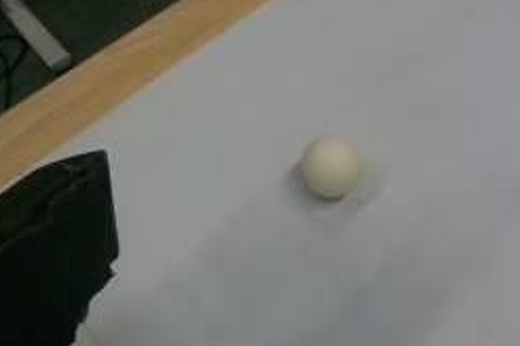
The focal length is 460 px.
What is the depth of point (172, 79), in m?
0.383
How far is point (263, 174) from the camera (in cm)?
31.9
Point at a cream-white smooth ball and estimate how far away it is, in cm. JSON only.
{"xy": [330, 159], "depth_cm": 27.9}
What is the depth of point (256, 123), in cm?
34.6
